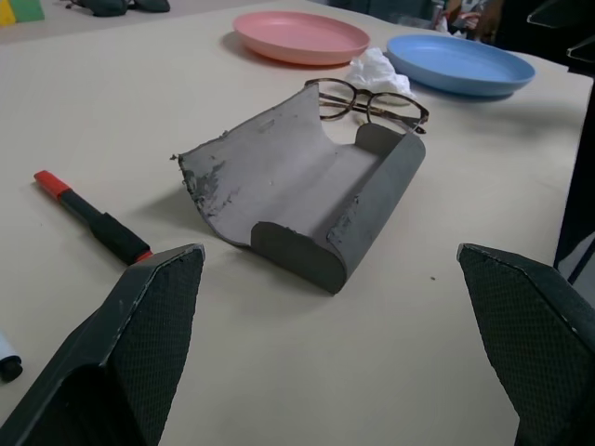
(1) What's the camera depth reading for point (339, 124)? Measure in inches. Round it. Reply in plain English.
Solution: Somewhere near 14 inches.
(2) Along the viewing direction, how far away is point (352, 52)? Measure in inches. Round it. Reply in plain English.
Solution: About 19 inches from the camera.
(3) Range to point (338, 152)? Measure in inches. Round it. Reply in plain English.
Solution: Depth: 12 inches.
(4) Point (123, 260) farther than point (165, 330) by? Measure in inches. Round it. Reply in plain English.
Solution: Point (123, 260) sits 5 inches further back.
